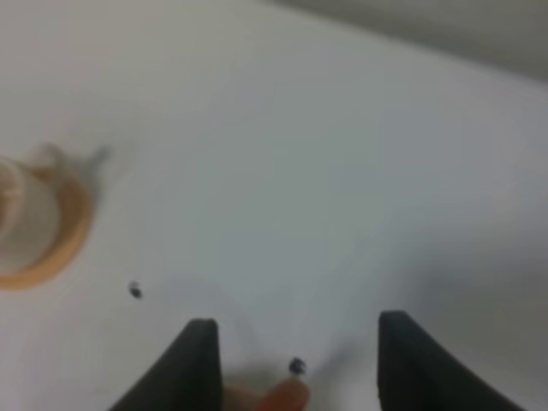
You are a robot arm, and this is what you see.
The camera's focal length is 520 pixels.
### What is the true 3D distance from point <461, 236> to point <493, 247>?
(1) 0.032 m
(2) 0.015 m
2

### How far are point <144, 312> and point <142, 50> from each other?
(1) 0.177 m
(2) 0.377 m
1

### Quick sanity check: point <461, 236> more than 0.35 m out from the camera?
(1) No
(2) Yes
1

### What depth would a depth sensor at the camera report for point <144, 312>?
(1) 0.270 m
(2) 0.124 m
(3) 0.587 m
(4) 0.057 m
1

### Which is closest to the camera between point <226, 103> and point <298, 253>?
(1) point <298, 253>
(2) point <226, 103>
1

